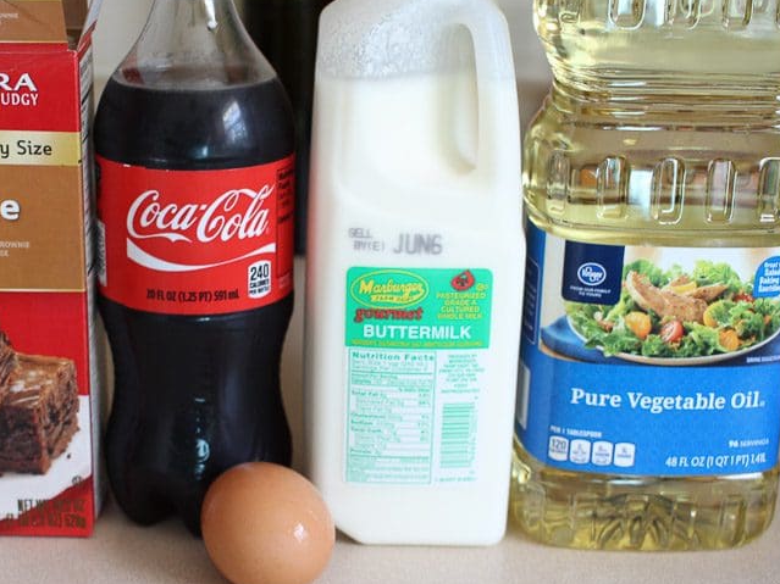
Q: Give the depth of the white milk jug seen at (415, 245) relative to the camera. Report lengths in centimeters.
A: That's 69.1cm.
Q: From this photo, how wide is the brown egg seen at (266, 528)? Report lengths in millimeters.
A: Close to 44mm.
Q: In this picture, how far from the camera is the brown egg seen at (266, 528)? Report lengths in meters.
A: Maybe 0.680m.
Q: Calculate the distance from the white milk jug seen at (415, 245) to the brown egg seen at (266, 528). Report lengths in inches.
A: Somewhere around 4.4in.
